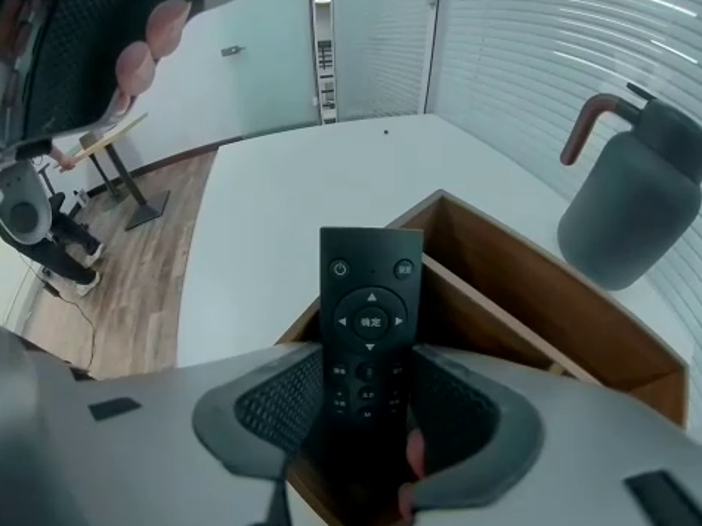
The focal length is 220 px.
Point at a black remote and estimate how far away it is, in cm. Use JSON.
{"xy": [373, 268], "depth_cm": 10.0}
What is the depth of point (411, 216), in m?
0.124
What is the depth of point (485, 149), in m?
0.479
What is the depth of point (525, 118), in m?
0.394
